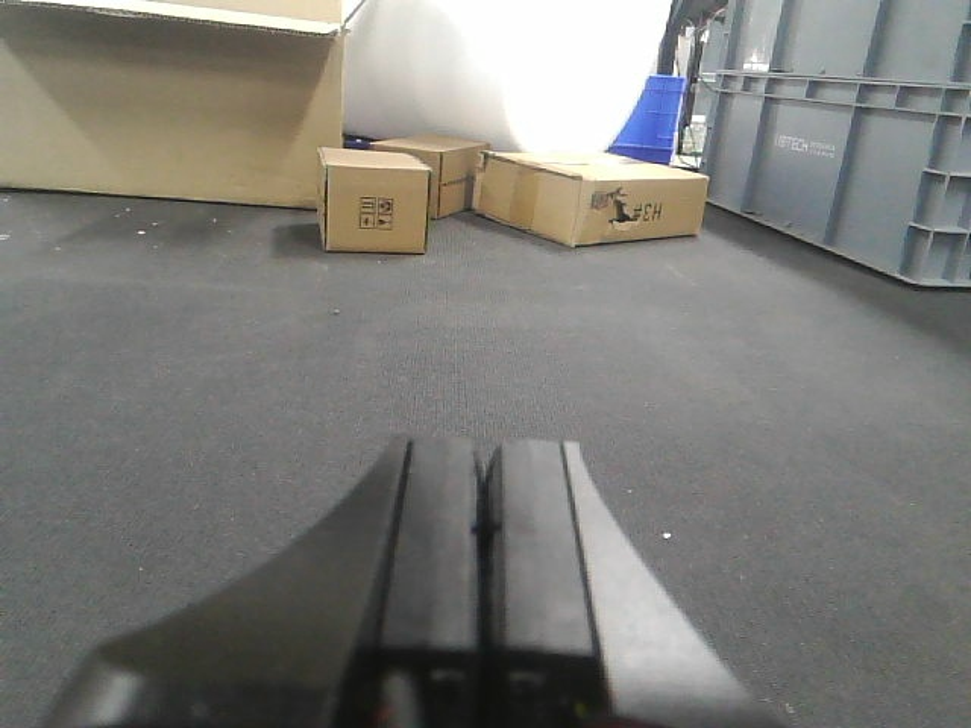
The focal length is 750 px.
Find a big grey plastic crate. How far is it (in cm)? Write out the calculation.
Pixel: (854, 166)
Edges: (835, 251), (844, 78)
Apparent size = sqrt((844 - 835)^2 + (251 - 78)^2) = 173 px
True size: about 21.6 cm
Distance from the camera = focal length * true size / apparent size = 750 * 21.6 / 173 = 93.6 cm
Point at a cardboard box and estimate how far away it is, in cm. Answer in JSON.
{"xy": [574, 200], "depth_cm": 91.1}
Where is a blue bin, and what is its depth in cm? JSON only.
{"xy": [648, 135], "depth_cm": 156.8}
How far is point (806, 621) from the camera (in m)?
0.317
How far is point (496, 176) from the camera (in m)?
1.013
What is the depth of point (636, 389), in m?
0.532
